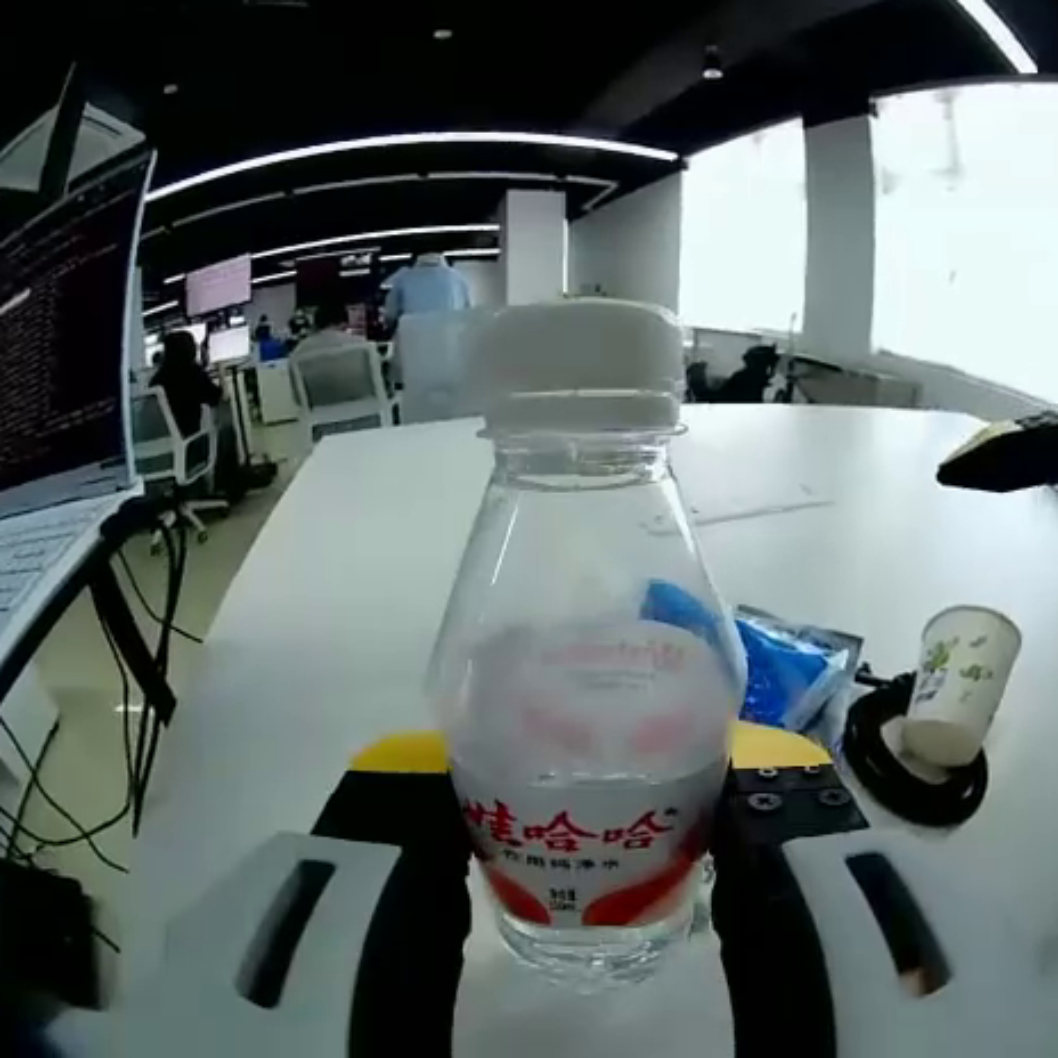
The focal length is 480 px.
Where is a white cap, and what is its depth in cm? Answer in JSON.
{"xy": [580, 363], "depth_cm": 6.0}
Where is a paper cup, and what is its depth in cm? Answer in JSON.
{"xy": [970, 641], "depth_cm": 19.9}
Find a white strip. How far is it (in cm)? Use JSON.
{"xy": [432, 135], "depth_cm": 282.4}
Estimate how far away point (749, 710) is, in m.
0.231
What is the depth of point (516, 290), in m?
5.187
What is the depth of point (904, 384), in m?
2.106
